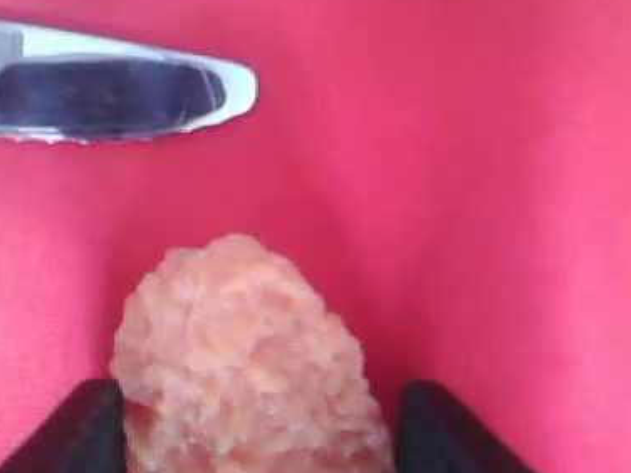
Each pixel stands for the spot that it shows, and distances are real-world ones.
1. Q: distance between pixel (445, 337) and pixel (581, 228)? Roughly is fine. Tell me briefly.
Close to 3 cm.
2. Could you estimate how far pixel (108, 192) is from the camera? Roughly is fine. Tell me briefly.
It's about 12 cm away.
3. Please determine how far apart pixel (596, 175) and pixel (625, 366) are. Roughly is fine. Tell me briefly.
~3 cm
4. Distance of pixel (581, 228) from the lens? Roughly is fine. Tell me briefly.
Looks like 13 cm.
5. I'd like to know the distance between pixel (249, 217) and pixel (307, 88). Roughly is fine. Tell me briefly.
Around 2 cm.
